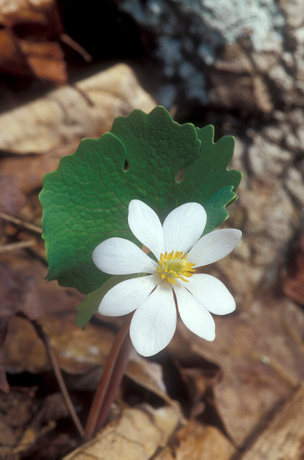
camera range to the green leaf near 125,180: 13.7 cm
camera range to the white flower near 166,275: 12.4 cm
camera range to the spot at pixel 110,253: 11.9 cm
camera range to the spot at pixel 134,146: 13.7 cm
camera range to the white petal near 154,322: 11.8 cm
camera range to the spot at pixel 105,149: 13.3 cm
